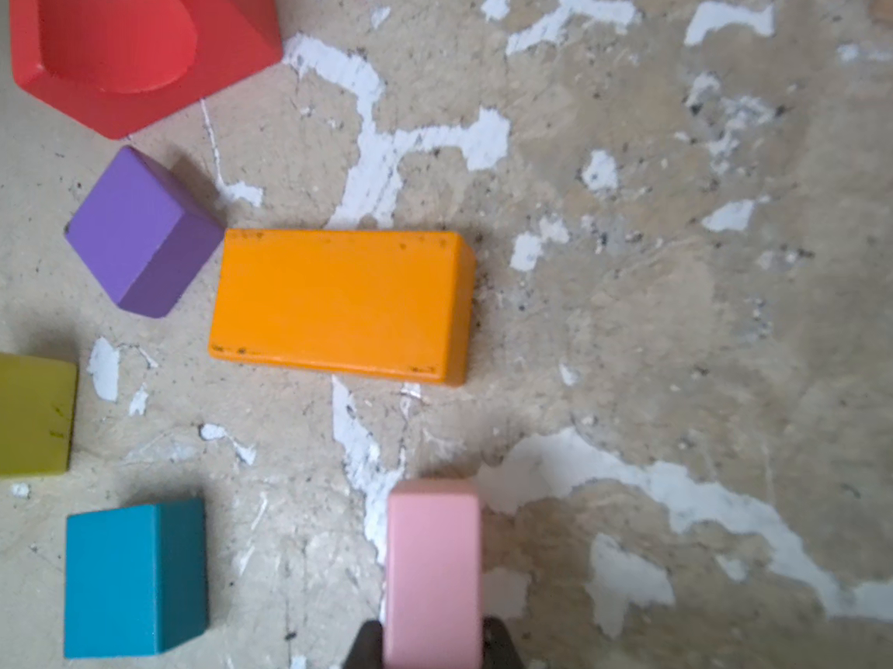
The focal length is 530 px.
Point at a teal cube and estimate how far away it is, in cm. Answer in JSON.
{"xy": [132, 576], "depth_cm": 11.8}
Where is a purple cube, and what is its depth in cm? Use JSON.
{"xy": [136, 230], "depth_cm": 13.1}
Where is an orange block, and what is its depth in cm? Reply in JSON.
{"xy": [342, 304], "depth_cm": 11.1}
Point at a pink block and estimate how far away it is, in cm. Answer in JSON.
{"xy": [431, 537], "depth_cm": 8.3}
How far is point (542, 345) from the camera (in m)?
0.111
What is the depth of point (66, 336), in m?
0.156
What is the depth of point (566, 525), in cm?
10.5
